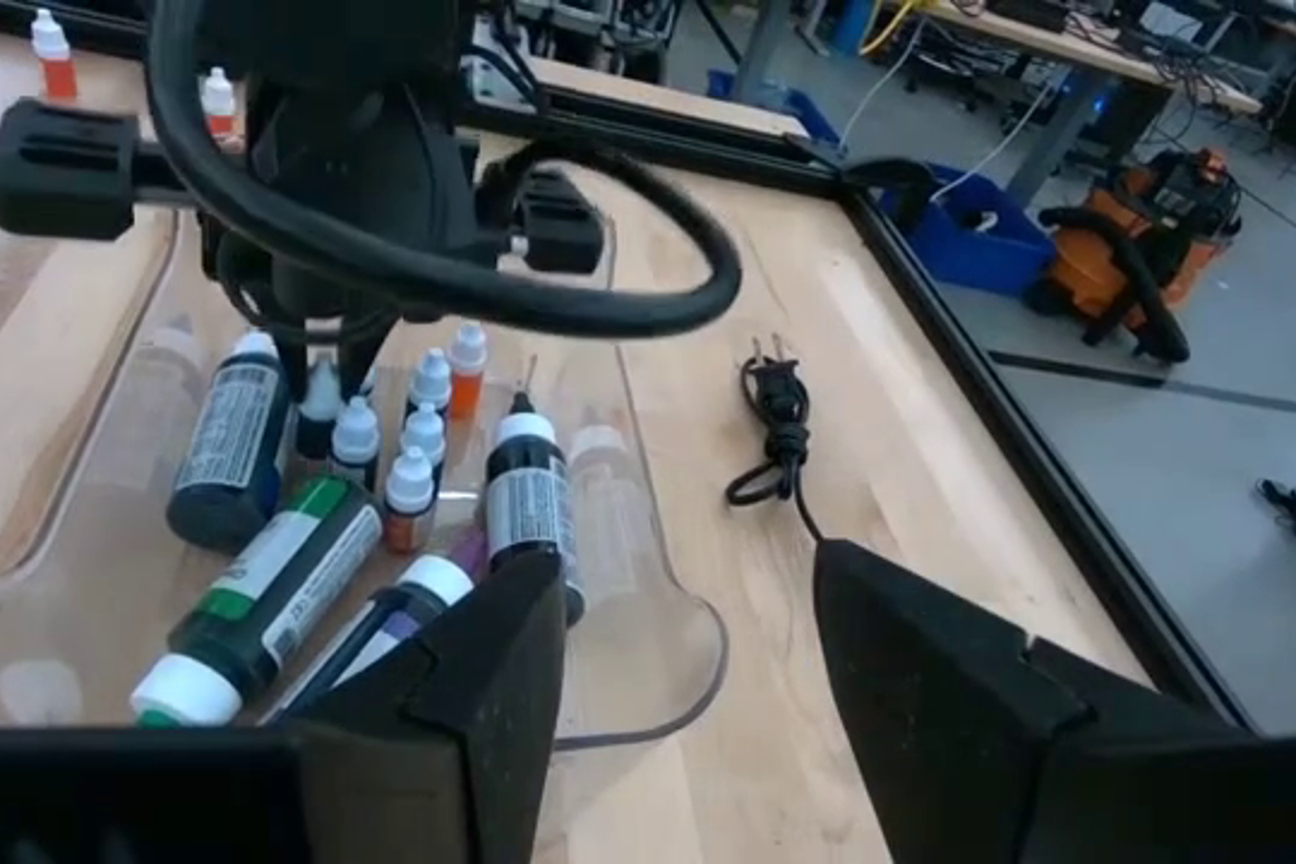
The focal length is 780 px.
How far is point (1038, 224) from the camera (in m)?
2.69
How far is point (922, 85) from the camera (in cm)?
397.9
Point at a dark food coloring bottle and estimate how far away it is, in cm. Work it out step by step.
Location: (238, 637)
Edges: (219, 579), (298, 646)
Apparent size = sqrt((298 - 219)**2 + (646 - 579)**2) = 104 px
Real size ~ 3.2 cm
Depth = focal length * real size / apparent size = 780 * 3.2 / 104 = 24.0 cm
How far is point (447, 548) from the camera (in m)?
0.31
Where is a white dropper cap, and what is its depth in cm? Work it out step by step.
Location: (409, 483)
Edges: (410, 447), (410, 512)
Apparent size = 512 - 447 = 65 px
Real size ~ 2.5 cm
Depth = focal length * real size / apparent size = 780 * 2.5 / 65 = 30.0 cm
